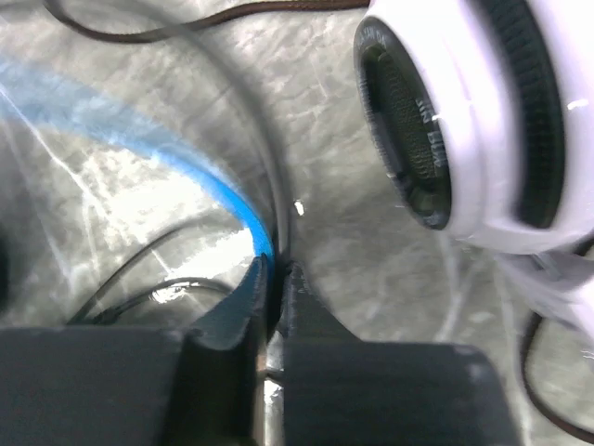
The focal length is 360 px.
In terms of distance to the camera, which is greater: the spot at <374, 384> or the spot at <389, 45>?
spot at <389, 45>
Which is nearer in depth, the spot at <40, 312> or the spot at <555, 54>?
spot at <555, 54>
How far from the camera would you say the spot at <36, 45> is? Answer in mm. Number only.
187
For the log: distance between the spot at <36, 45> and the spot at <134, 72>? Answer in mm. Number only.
56
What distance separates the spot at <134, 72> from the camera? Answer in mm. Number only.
181
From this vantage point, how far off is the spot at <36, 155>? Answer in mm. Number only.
195
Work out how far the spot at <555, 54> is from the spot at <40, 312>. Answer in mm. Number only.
254
